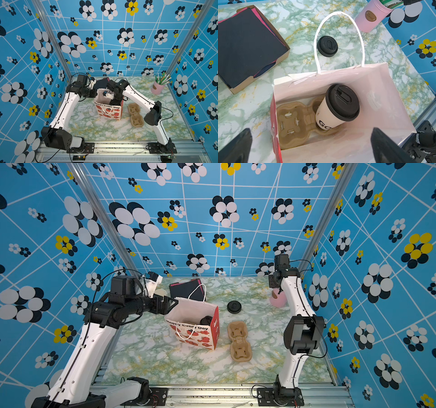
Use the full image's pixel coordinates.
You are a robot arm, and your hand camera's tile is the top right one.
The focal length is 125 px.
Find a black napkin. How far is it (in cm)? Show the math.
Position in the image: (238, 44)
Endpoints: (222, 22), (259, 70)
Apparent size = √((259 - 222)² + (70 - 22)²) = 61 px
Actual size ≈ 17.8 cm
Depth = focal length · actual size / apparent size = 125 · 17.8 / 61 = 36.5 cm
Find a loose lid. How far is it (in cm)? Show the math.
Position in the image: (327, 46)
Endpoints: (322, 55), (332, 37)
Apparent size = √((332 - 322)² + (55 - 37)²) = 21 px
Actual size ≈ 7.4 cm
Depth = focal length · actual size / apparent size = 125 · 7.4 / 21 = 44.0 cm
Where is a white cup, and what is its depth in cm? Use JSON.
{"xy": [327, 115], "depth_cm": 27.6}
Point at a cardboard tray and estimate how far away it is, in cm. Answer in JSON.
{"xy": [243, 85], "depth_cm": 33.9}
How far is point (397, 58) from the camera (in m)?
0.615
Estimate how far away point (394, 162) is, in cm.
7.0
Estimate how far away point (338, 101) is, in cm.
25.7
